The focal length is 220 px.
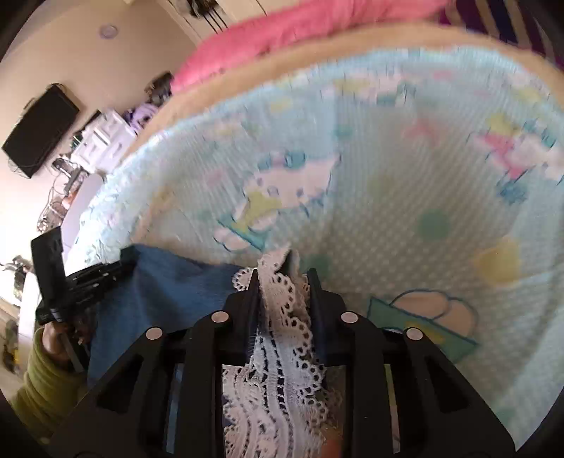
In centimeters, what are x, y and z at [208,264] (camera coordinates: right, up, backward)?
(-6.1, -3.4, -17.4)

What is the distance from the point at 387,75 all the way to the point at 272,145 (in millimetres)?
169

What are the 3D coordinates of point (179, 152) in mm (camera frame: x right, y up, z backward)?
(-194, 139, -368)

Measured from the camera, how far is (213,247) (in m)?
0.184

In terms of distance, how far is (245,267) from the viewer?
15.6 cm

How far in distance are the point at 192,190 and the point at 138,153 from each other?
23.18 inches

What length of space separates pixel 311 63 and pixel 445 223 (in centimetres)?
38.2

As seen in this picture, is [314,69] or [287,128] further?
[314,69]

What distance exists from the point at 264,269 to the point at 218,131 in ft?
0.935

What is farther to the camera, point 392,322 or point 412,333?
point 392,322

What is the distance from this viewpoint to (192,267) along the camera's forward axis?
177 millimetres

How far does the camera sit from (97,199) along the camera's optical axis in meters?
0.701

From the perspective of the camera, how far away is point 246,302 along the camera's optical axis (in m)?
0.091

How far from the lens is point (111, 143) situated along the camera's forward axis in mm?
1307

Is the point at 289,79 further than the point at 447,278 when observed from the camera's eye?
Yes

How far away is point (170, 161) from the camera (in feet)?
1.220

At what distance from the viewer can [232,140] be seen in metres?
0.277

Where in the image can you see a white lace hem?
(282,317)
